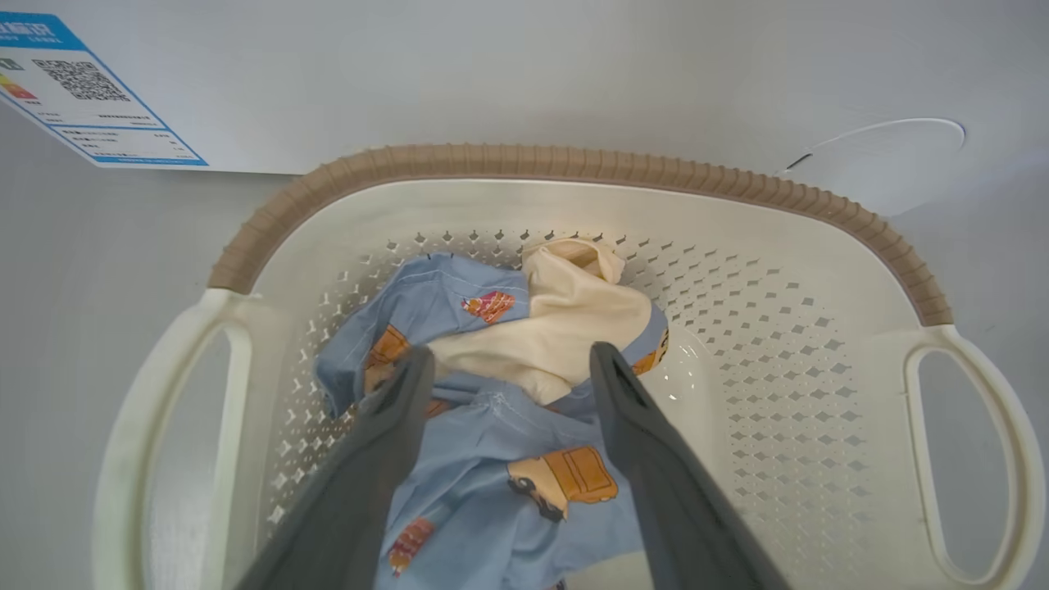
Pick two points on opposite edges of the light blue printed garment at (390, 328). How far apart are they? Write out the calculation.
Physical span ≈ 9.2 cm
Edge pixels: (314, 368), (504, 269)
Apparent span = √((504 − 314)² + (368 − 269)²) = 214 px
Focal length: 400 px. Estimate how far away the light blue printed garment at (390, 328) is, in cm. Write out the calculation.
Distance = focal length × physical span / apparent span = 400 × 9.2 / 214 = 17.2 cm
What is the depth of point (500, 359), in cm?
17.6
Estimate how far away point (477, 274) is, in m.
0.175
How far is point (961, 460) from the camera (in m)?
0.305
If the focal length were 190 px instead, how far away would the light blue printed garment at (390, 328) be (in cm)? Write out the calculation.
Distance = focal length × physical span / apparent span = 190 × 9.2 / 214 = 8.2 cm
